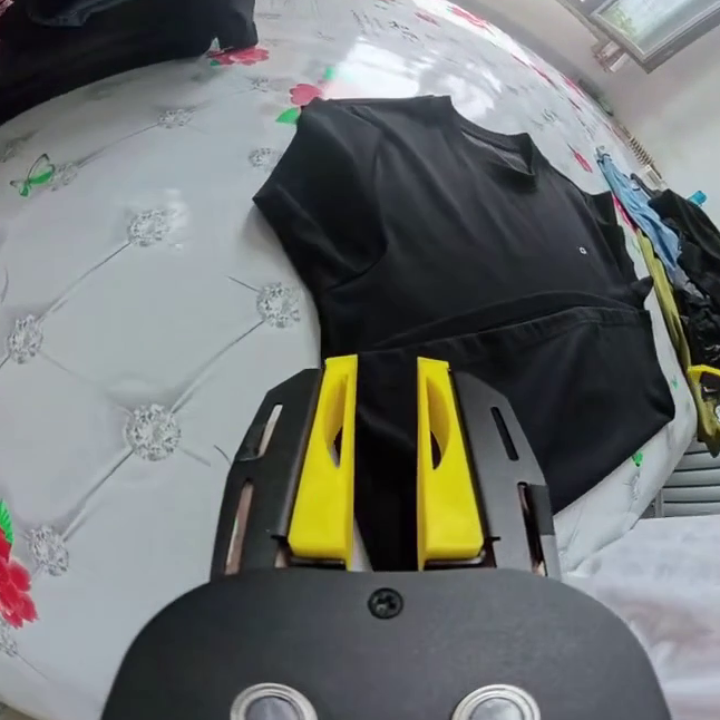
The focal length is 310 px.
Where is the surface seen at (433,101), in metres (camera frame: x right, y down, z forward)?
(0.091, -0.358, 0.337)

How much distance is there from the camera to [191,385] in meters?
0.188

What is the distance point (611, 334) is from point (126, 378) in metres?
0.543

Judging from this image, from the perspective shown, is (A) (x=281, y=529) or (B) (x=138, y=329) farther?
(B) (x=138, y=329)

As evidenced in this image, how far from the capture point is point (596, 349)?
329mm

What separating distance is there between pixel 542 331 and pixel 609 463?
188mm

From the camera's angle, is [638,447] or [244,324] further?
[638,447]

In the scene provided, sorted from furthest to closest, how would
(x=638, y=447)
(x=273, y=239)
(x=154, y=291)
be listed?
(x=638, y=447), (x=273, y=239), (x=154, y=291)

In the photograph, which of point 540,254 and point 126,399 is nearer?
point 126,399

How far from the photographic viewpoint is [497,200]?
13.49 inches

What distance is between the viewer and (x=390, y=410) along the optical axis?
0.221m

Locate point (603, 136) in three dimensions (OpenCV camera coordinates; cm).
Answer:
(104.1, -100.0, 88.3)

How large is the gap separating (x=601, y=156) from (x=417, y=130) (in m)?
0.807

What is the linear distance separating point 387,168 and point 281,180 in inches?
4.44

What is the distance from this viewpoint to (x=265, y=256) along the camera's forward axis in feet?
0.744

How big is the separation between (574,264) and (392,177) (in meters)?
0.293

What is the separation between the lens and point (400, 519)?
7.97 inches

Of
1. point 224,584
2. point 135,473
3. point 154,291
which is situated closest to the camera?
point 224,584

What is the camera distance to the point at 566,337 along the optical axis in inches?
12.21

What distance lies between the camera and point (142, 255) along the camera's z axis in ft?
0.635

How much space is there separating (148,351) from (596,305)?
0.512m

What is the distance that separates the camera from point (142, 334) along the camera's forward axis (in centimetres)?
18.3

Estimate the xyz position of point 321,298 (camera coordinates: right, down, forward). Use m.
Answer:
(-0.029, -0.046, 0.231)
